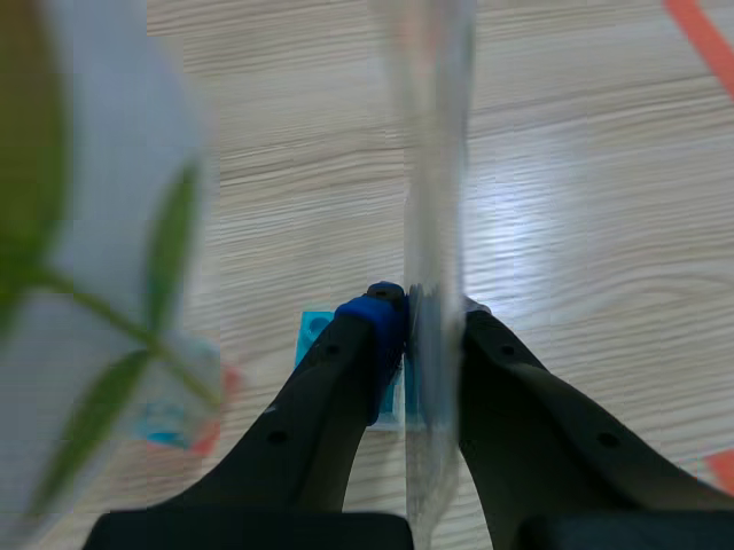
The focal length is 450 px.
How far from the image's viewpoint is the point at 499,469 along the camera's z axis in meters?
0.098

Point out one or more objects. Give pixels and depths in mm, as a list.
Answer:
- card (434, 173): 221 mm

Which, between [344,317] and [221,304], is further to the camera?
[221,304]

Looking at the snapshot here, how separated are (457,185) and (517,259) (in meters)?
0.047

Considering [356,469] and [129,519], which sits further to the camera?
[356,469]

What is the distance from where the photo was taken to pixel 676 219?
208mm

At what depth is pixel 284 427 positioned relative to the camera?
0.253ft

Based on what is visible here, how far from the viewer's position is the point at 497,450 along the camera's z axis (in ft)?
0.324

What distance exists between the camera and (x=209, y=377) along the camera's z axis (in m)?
0.181

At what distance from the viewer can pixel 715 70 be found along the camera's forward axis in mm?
249

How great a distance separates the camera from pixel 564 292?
0.193 m

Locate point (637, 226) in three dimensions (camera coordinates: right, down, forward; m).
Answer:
(0.123, -0.027, 0.207)

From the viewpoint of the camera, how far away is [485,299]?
0.193 m

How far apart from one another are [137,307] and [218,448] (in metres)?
0.072

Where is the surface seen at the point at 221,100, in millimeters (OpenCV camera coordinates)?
(-82, -101, 247)

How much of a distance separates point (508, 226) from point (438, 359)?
0.358ft

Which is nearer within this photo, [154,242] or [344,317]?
[344,317]

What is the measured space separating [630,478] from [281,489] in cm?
4.9
